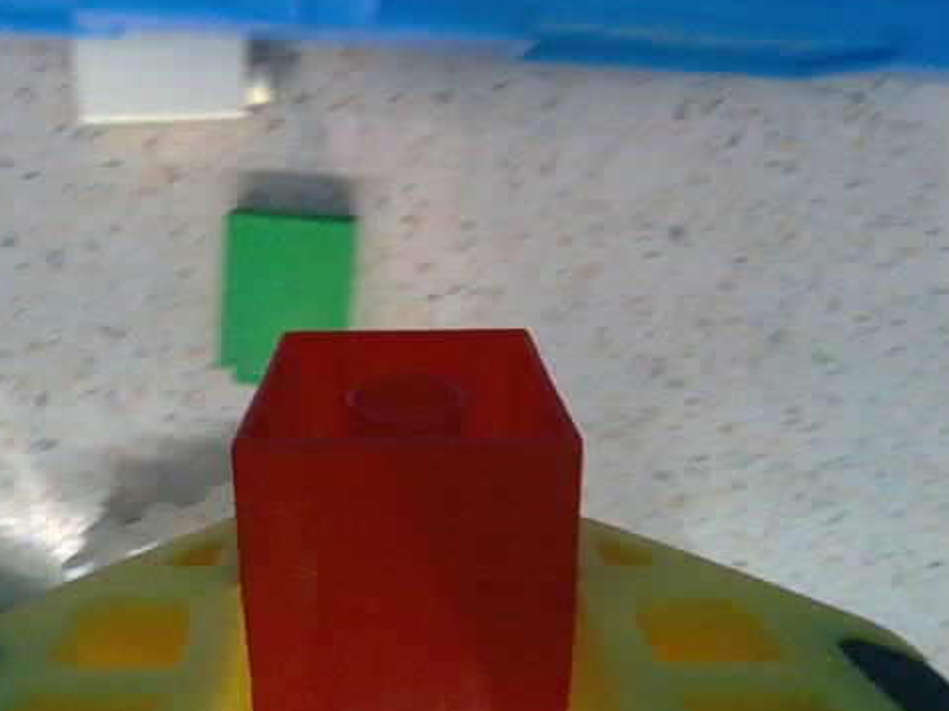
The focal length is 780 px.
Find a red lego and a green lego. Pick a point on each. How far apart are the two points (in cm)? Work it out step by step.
Red lego: pixel (407, 463), depth ~ 7.1 cm
Green lego: pixel (288, 261), depth ~ 18.5 cm
Difference in the image plane ~ 3.4 cm
Depth difference = 18.5 - 7.1 = 11.4 cm
Straight-line distance = sqrt(difference in the image plane**2 + depth difference**2) = sqrt(3.4**2 + 11.4**2) = 11.9 cm
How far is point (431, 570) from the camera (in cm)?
7.3
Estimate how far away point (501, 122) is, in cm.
19.9
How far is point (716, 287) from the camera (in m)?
0.211
